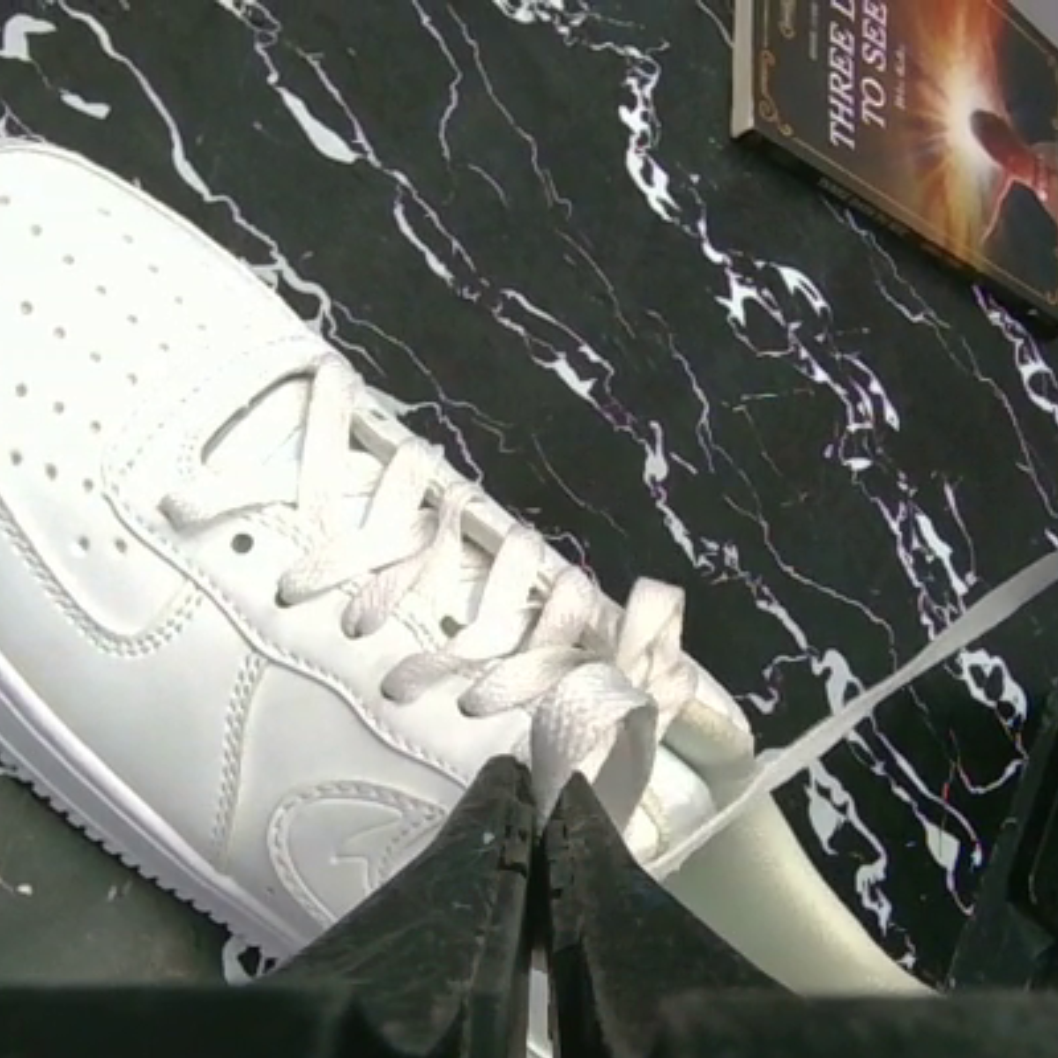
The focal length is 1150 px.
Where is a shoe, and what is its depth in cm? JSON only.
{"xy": [234, 620], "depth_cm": 20.8}
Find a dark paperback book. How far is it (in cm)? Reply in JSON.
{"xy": [905, 93], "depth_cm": 48.2}
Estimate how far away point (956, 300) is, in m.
0.492
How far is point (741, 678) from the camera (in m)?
0.372
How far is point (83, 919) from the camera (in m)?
0.244
